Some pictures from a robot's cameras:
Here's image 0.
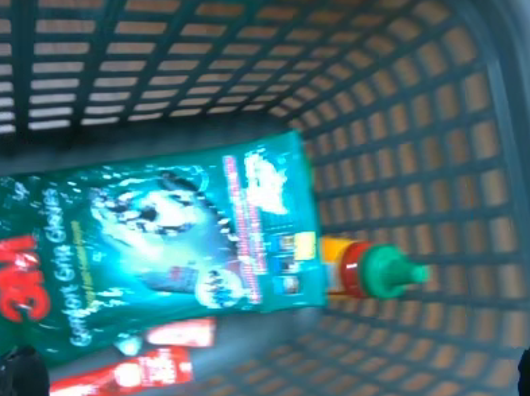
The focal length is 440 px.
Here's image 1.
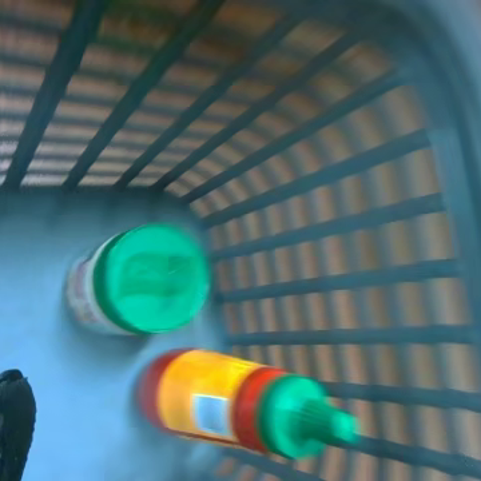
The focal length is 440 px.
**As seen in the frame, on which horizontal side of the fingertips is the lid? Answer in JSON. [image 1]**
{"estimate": "left"}

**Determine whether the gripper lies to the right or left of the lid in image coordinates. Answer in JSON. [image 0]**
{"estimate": "left"}

